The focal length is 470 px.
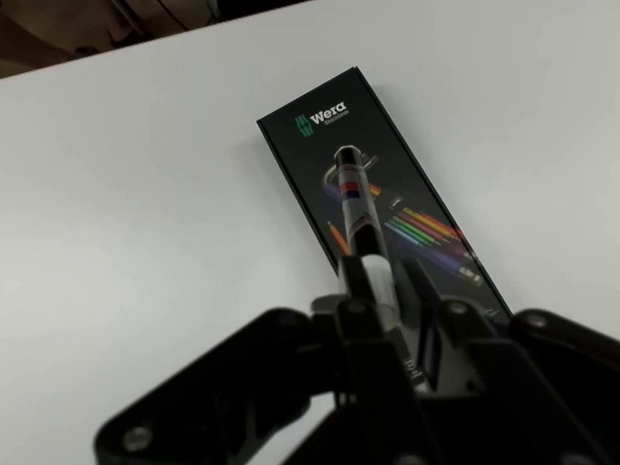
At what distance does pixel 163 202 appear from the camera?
433mm

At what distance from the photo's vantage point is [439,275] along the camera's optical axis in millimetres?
353

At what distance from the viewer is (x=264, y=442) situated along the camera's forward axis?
0.114 m

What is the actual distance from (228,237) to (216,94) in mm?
141

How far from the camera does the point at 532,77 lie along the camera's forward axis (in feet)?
1.358

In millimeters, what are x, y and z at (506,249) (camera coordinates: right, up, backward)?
(158, -14, -385)

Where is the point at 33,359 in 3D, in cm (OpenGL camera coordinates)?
(-24.8, -11.4, -41.7)

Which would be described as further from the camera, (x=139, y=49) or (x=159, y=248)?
(x=139, y=49)

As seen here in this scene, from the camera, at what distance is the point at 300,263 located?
15.91 inches

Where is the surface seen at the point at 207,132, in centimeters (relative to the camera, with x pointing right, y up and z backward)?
(-9.6, 9.4, -44.3)

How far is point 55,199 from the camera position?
44.9 centimetres

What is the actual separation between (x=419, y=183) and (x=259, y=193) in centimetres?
14.0

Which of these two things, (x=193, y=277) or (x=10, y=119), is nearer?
(x=193, y=277)

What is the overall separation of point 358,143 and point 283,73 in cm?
11.9

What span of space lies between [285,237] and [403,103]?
0.159 metres

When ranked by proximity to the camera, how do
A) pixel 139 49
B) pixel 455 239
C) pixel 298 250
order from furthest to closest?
pixel 139 49 > pixel 298 250 > pixel 455 239

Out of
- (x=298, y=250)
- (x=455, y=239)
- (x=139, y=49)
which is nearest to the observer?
(x=455, y=239)

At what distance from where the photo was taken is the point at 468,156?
406 mm

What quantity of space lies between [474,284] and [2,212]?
0.436 meters

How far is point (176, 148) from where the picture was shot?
0.444 m

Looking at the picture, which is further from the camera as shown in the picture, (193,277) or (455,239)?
(193,277)

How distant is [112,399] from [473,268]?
31.5 cm

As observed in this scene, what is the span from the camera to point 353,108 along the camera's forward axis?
0.392m
